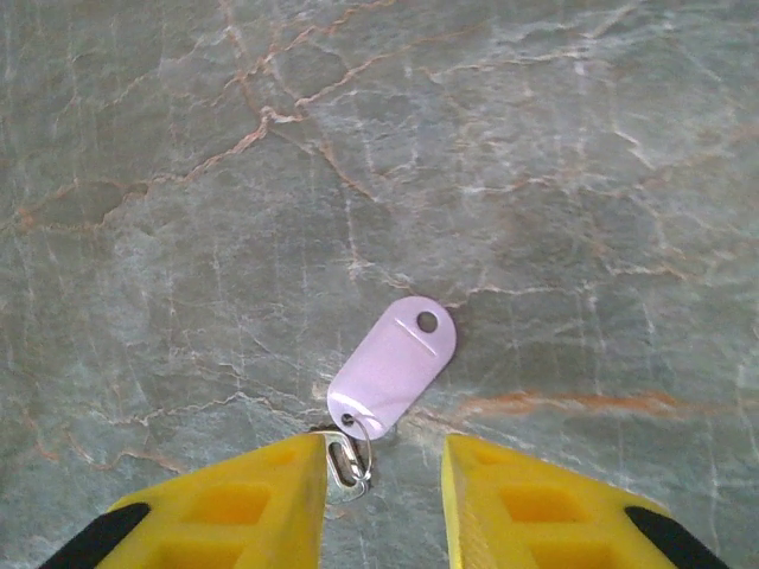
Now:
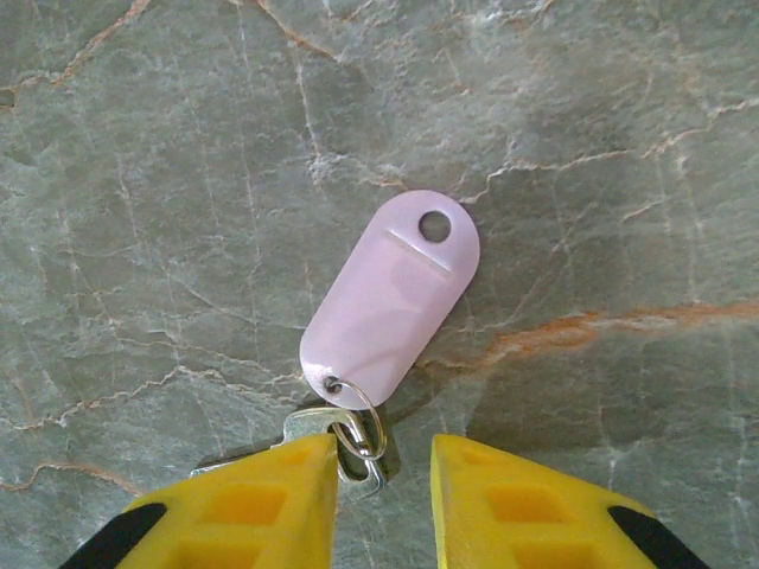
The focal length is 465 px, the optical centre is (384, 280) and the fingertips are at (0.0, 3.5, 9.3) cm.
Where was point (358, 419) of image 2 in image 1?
[351, 442]
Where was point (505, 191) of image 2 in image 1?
[478, 303]
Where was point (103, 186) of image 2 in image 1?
[201, 258]
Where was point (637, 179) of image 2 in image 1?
[564, 307]
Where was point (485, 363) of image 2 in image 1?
[457, 418]
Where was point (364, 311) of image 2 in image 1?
[376, 370]
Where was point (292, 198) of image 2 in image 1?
[334, 286]
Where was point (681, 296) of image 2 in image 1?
[589, 389]
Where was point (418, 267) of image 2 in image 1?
[413, 346]
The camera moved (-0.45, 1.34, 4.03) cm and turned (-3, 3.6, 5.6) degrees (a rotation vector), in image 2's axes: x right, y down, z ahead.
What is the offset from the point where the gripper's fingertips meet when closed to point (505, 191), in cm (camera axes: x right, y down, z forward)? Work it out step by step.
Match in image 1: (478, 303)
Lens distortion: small
Corrected for the turn = (478, 303) rotated by (3, -3.6, -5.6) degrees = (448, 271)
Parallax in y = 271 - 191 = 80 px
Pixels from centre = 271 - 280 = -9 px
Depth = (focal length * move down - pixels from centre * move ahead) / parallax = (465 * 1.34 - (-9) * 4.03) / 80 = (623.1 - (-36.27)) / 80 = 659.37 / 80 = 8.2 cm
Right of the camera = (x - centre x) * depth / focal length = (505 - 384) * 8.2 / 465 = 2.1 cm
Down from the camera = (y - centre y) * depth / focal length = (191 - 280) * 8.2 / 465 = -1.6 cm
From the fingertips = (right, down, depth) - fingertips = (2.1, -1.6, 8.2) - (0.0, 3.5, 9.3) = (2.1, -5.1, -1.1) cm
Between the fingers? no
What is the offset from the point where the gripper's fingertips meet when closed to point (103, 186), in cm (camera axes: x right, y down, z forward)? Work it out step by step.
Match in image 1: (201, 258)
Lens distortion: small
Corrected for the turn = (201, 258) rotated by (3, -3.6, -5.6) degrees = (163, 253)
Parallax in y = 253 - 186 = 67 px
Pixels from centre = 253 - 280 = -27 px
Depth = (focal length * move down - pixels from centre * move ahead) / parallax = (465 * 1.34 - (-27) * 4.03) / 67 = (623.1 - (-108.81)) / 67 = 731.91 / 67 = 10.9 cm
Right of the camera = (x - centre x) * depth / focal length = (103 - 384) * 10.9 / 465 = -6.6 cm
Down from the camera = (y - centre y) * depth / focal length = (186 - 280) * 10.9 / 465 = -2.2 cm
From the fingertips = (right, down, depth) - fingertips = (-6.6, -2.2, 10.9) - (0.0, 3.5, 9.3) = (-6.6, -5.7, 1.6) cm
Between the fingers? no
